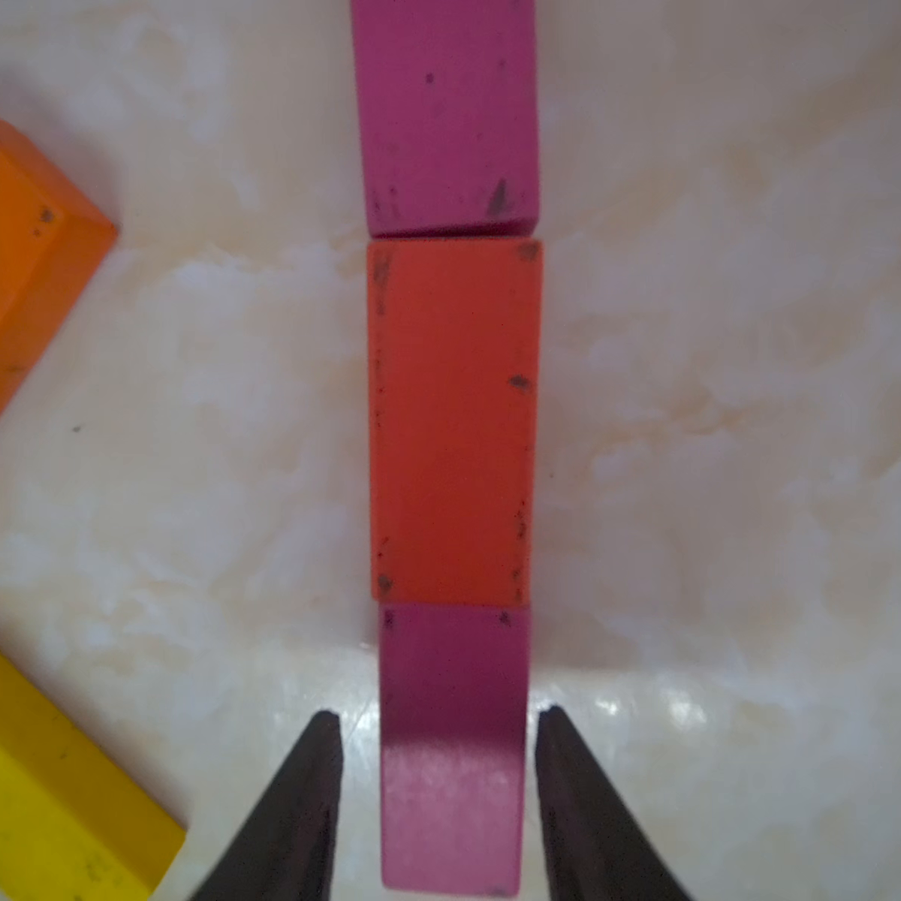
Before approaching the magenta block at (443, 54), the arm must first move 0cm to the right and 10cm up.
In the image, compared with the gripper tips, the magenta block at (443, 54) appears higher.
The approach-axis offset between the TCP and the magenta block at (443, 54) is 4cm.
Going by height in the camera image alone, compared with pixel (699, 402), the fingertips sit lower.
